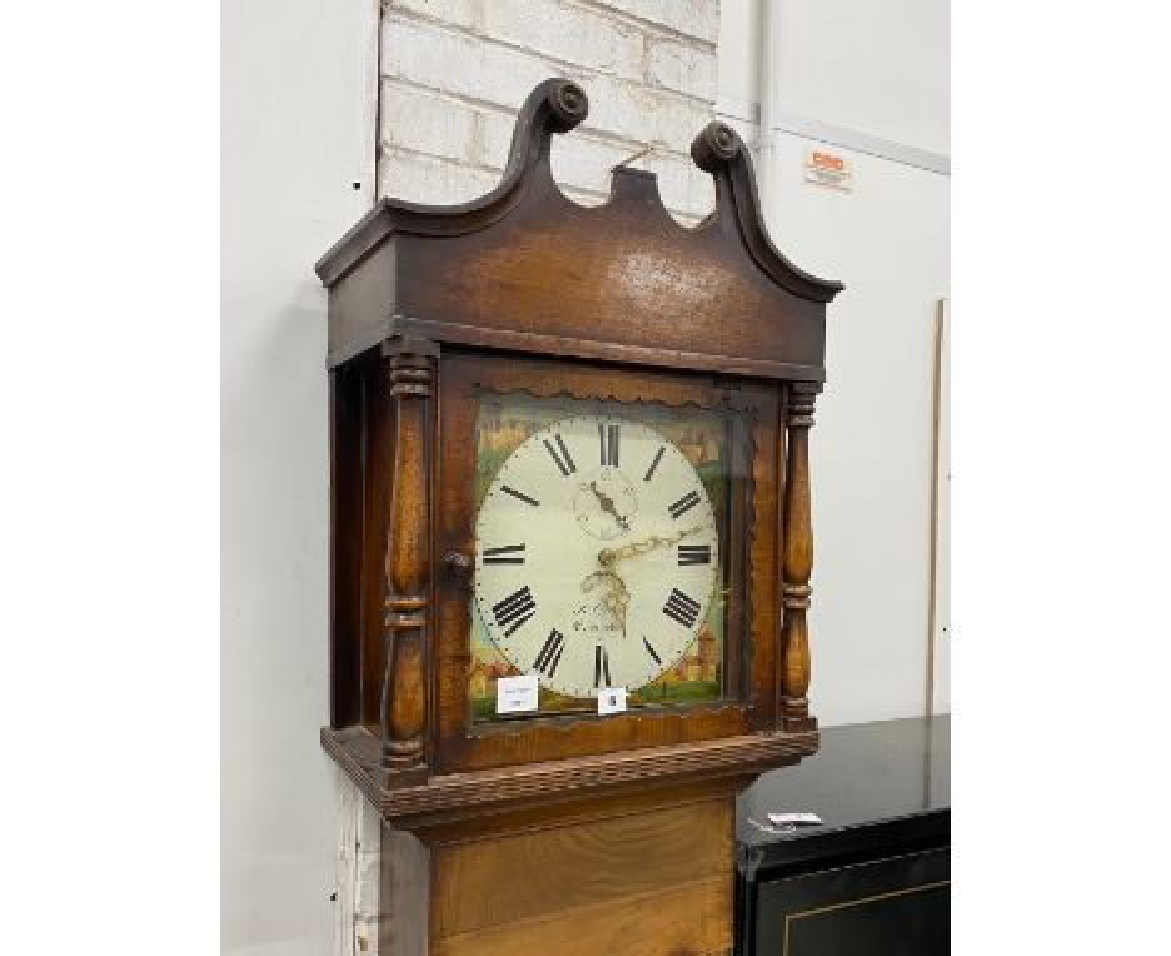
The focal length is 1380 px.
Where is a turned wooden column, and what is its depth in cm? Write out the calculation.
Location: (406, 561)
Endpoints: (401, 767), (411, 351)
Span in the image = √((411 − 401)² + (767 − 351)²) = 416 px
True span ≈ 41.6 cm
Depth = focal length × true span / span in the image = 1380 × 41.6 / 416 = 138.0 cm
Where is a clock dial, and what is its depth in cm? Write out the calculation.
Location: (596, 554)
Endpoints: (584, 696), (606, 416)
Span in the image = √((606 − 584)² + (696 − 416)²) = 281 px
True span ≈ 30.7 cm
Depth = focal length × true span / span in the image = 1380 × 30.7 / 281 = 150.8 cm
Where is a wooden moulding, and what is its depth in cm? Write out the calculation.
Location: (551, 777)
Endpoints: (361, 787), (816, 747)
Span in the image = √((816 − 361)² + (787 − 747)²) = 457 px
True span ≈ 48.4 cm
Depth = focal length × true span / span in the image = 1380 × 48.4 / 457 = 146.2 cm
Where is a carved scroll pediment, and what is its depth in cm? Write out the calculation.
Location: (589, 266)
Endpoints: (334, 251), (839, 286)
Span in the image = √((839 − 334)² + (286 − 251)²) = 506 px
True span ≈ 54.0 cm
Depth = focal length × true span / span in the image = 1380 × 54.0 / 506 = 147.3 cm
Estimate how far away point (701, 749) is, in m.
1.54
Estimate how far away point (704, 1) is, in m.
1.94
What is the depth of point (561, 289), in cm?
145.3
